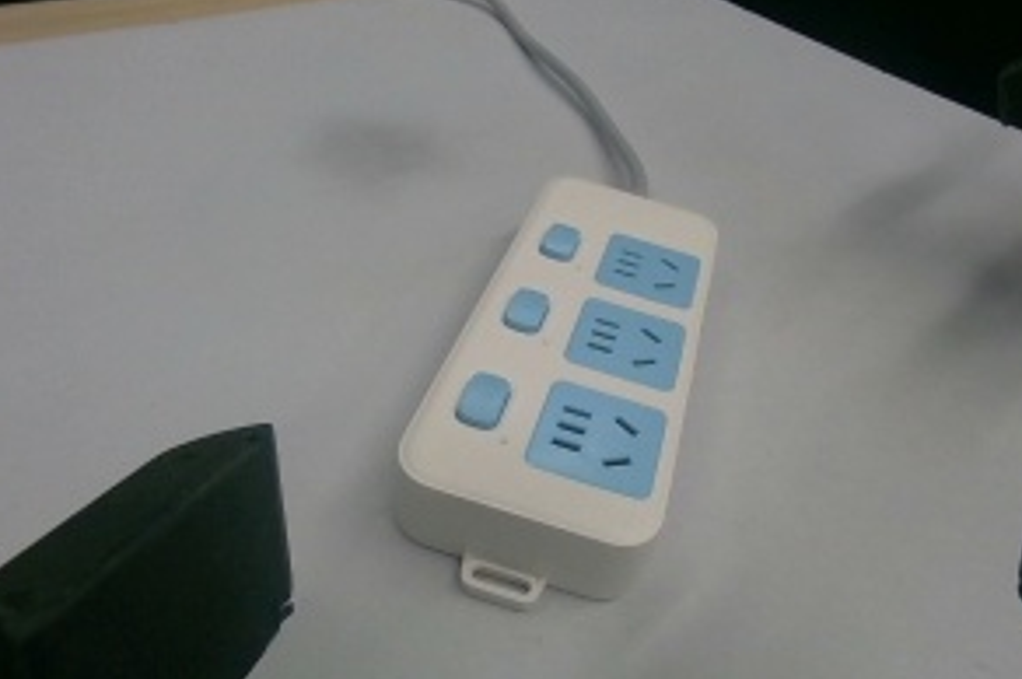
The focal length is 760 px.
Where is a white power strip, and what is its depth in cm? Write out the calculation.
Position in the image: (544, 425)
Endpoints: (445, 364), (681, 432)
Size in pixels = √((681 − 445)² + (432 − 364)²) = 246 px
Physical size ≈ 6.9 cm
Distance = focal length × physical size ÷ size in pixels = 760 × 6.9 ÷ 246 = 21.3 cm
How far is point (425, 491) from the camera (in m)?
0.187
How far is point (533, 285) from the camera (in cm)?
24.8
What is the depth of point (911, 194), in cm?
42.0
